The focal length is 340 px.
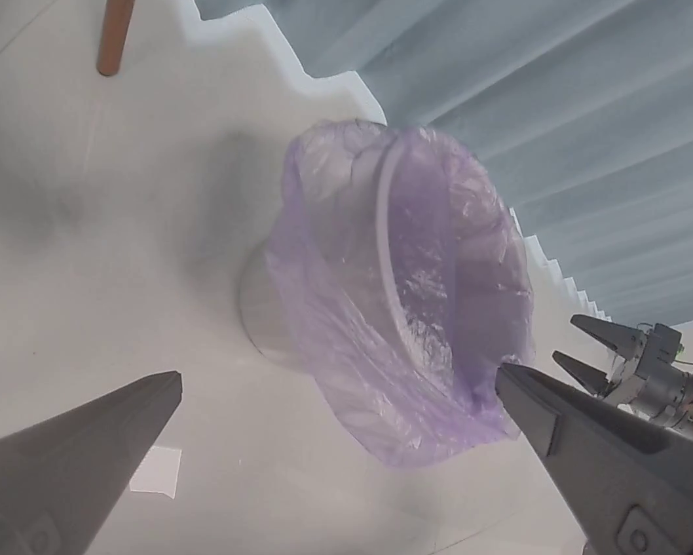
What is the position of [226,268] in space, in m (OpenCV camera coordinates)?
(-0.135, -0.007, 0.374)

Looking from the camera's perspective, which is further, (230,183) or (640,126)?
(640,126)

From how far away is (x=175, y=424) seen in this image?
0.32m

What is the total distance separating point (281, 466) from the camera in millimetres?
368

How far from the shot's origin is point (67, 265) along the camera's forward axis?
261 mm

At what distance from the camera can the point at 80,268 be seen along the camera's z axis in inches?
10.61

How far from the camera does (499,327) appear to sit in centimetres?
29.0

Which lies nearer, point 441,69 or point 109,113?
point 109,113

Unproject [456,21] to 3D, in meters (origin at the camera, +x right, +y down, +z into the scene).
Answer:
(0.178, -0.384, 0.414)

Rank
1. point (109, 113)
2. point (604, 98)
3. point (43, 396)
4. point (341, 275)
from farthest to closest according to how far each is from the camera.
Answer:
point (604, 98)
point (109, 113)
point (43, 396)
point (341, 275)

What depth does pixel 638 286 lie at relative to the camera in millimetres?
1228

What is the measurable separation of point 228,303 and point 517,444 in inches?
29.46

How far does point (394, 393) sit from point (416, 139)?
176mm

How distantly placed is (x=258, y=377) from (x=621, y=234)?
1.10 meters

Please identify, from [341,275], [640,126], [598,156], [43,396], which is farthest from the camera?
[598,156]

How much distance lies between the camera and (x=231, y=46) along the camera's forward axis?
0.41 metres

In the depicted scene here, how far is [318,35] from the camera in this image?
0.43m

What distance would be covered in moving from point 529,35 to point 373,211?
0.43 metres

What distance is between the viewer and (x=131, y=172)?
312mm

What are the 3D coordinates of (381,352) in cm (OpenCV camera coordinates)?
(1.9, 4.2, 18.9)

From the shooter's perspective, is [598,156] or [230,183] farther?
[598,156]

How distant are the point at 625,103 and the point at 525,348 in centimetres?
59.0

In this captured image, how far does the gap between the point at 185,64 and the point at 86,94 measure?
14.1 cm
